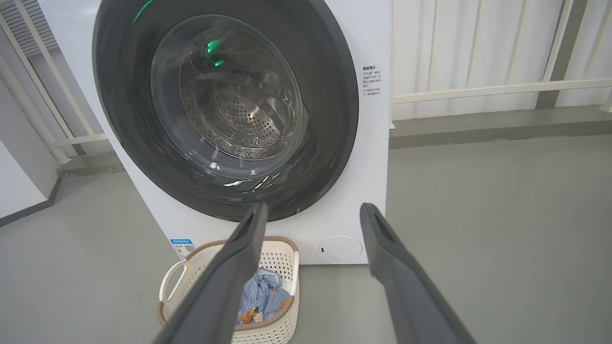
Prompt: The spot at 372,313 — depth? (in cm) Roughly is fine. Tell me briefly.
Response: It's roughly 51 cm from the lens.

Prompt: What's the straight distance from the spot at 184,240 over to the spot at 295,122? (in cm) Roughly is fine. Tell me briefly.
Response: I get 45 cm.

Prompt: I want to know how far the spot at 295,122 is from the camera. (in cm) Roughly is fine. Tell me briefly.
Response: Depth: 45 cm.

Prompt: In this picture, how far from the camera is the spot at 184,240? (in cm) Roughly is fine. Tell me briefly.
Response: Maybe 62 cm.

Prompt: Guess how far the spot at 400,142 is from the lens. (in cm) Roughly is fine. Tell me briefly.
Response: 118 cm, roughly.

Prompt: What distance is there between the spot at 463,160 and the spot at 154,12? (in cm) Roughly is fine. Tell me briefly.
Response: Roughly 116 cm.

Prompt: depth of the spot at 463,160
(in cm) Roughly is fine. Tell me briefly.
Response: It's roughly 102 cm from the lens.

Prompt: how far away is the spot at 372,313 from the spot at 253,49
(in cm) Roughly is fine. Tell me briefly.
Response: Around 58 cm, point to point.

